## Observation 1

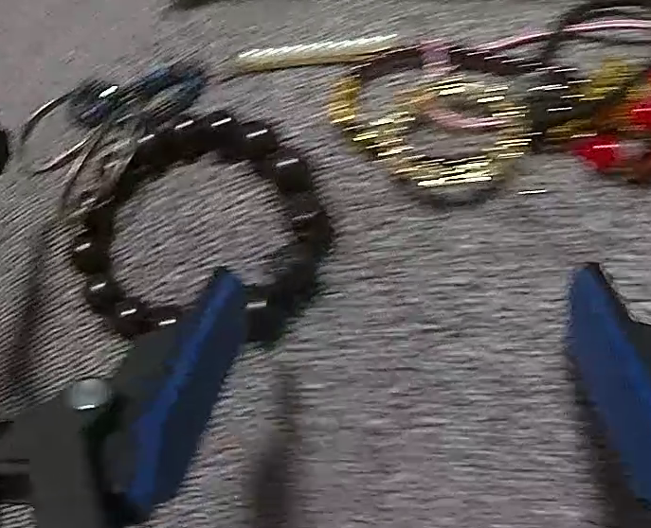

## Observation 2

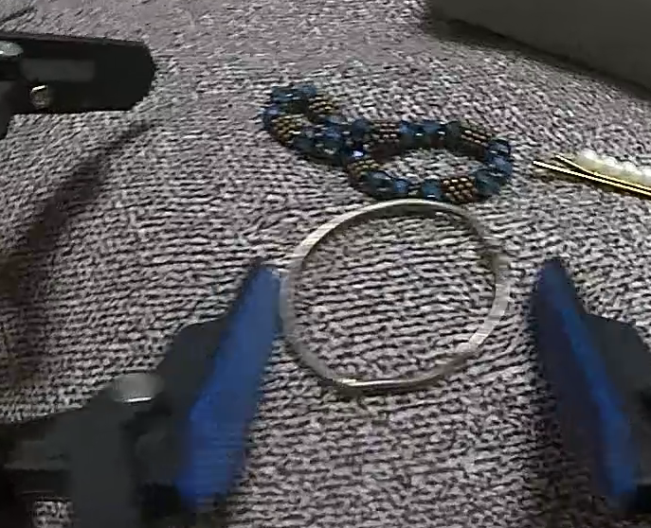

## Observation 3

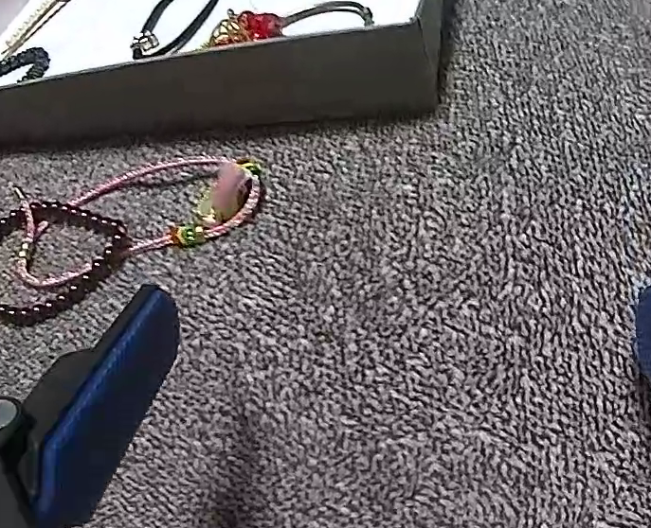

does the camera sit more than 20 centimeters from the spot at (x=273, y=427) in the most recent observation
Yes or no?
no
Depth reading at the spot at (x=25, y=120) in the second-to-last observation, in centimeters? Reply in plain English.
The spot at (x=25, y=120) in the second-to-last observation lies at roughly 17 centimeters from the camera.
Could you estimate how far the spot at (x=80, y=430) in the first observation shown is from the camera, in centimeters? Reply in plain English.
The depth of the spot at (x=80, y=430) in the first observation shown is 8 centimeters.
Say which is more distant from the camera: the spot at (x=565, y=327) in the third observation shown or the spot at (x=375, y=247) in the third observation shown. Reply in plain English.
Of the spot at (x=565, y=327) in the third observation shown and the spot at (x=375, y=247) in the third observation shown, the more distant from the viewpoint is the spot at (x=375, y=247) in the third observation shown.
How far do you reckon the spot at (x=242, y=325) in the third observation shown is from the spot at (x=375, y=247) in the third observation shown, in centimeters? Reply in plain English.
The distance separating the spot at (x=242, y=325) in the third observation shown and the spot at (x=375, y=247) in the third observation shown is roughly 4 centimeters.
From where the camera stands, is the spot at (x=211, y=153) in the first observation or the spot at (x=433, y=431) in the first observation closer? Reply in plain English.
Looking at the spot at (x=211, y=153) in the first observation and the spot at (x=433, y=431) in the first observation, what sits nearer the lens is the spot at (x=433, y=431) in the first observation.
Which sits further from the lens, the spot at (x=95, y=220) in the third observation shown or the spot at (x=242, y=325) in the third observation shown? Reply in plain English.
Ranking the spot at (x=242, y=325) in the third observation shown and the spot at (x=95, y=220) in the third observation shown by depth, the farther comes out as the spot at (x=95, y=220) in the third observation shown.
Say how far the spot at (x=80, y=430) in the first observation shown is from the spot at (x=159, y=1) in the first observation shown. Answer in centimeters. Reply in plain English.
A straight line from the spot at (x=80, y=430) in the first observation shown to the spot at (x=159, y=1) in the first observation shown would be 24 centimeters long.
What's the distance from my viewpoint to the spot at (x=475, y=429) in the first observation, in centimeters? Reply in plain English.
The picture puts the spot at (x=475, y=429) in the first observation at a depth of 13 centimeters.
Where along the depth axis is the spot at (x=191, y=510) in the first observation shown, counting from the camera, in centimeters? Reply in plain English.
Along the camera's viewing axis, the spot at (x=191, y=510) in the first observation shown is 14 centimeters out.
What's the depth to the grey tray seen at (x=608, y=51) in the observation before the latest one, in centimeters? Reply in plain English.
From the lens, the grey tray seen at (x=608, y=51) in the observation before the latest one is about 15 centimeters away.
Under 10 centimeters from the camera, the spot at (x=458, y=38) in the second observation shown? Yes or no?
no
